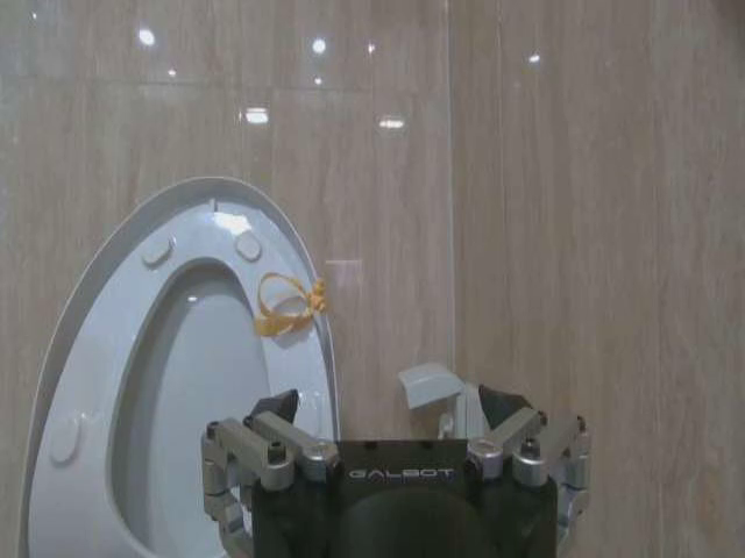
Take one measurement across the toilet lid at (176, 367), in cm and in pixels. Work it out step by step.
Actual span ≈ 36.9 cm
Edges: (44, 367), (333, 367)
Span in the image = 333 - 44 = 289 px
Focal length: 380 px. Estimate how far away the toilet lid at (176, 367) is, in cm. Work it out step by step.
Distance = focal length * actual span / span in the image = 380 * 36.9 / 289 = 48.5 cm
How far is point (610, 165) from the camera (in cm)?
44.3
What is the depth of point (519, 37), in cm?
64.2
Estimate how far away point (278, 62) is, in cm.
85.2
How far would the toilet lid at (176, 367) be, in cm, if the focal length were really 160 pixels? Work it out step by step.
Distance = focal length * actual span / span in the image = 160 * 36.9 / 289 = 20.4 cm
